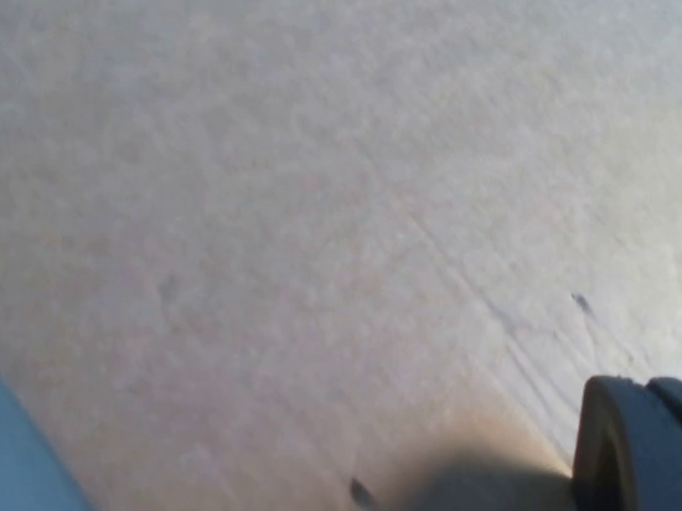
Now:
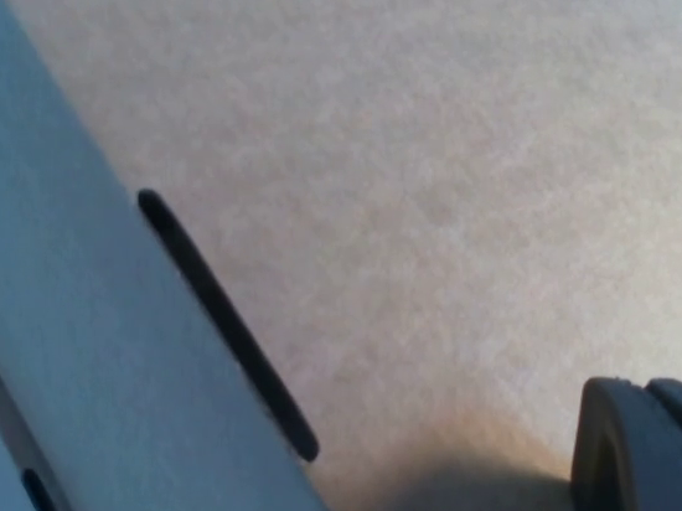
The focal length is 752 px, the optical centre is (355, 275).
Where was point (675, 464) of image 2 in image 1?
on the gripper
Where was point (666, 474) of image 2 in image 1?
on the gripper
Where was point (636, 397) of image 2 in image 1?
on the gripper
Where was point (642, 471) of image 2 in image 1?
on the gripper
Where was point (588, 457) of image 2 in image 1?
on the gripper
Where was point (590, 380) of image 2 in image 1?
on the gripper
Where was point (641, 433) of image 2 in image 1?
on the gripper
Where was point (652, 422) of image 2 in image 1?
on the gripper
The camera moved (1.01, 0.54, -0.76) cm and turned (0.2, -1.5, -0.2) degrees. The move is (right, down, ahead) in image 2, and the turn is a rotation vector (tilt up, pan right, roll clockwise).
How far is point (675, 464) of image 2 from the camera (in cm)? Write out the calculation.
Match in image 1: it moves with the camera, so can't triangulate
Estimated depth: about 8.8 cm
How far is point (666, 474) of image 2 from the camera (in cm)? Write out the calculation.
Match in image 1: it moves with the camera, so can't triangulate
Estimated depth: about 8.6 cm
